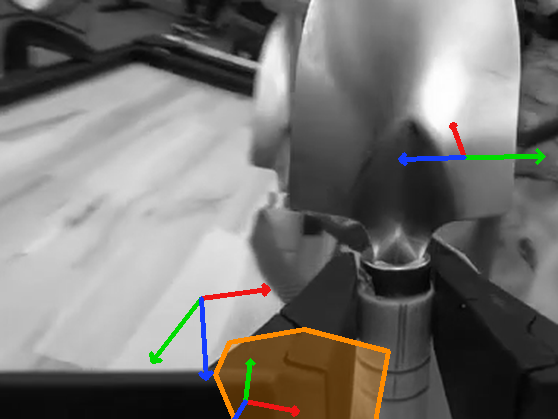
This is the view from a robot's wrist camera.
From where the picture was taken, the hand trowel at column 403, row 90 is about 9.1 cm away.
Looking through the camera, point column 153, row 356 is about 27.4 cm away.
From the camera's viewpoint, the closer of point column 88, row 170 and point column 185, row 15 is point column 88, row 170.
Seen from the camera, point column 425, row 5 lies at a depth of 8.7 cm.
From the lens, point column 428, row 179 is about 9.3 cm away.
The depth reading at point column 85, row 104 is 53.5 cm.
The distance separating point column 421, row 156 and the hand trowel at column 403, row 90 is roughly 1.4 cm.
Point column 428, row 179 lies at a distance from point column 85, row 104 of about 51.0 cm.
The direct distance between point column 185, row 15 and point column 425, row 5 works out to 476.9 cm.
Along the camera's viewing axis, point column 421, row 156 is 9.3 cm out.
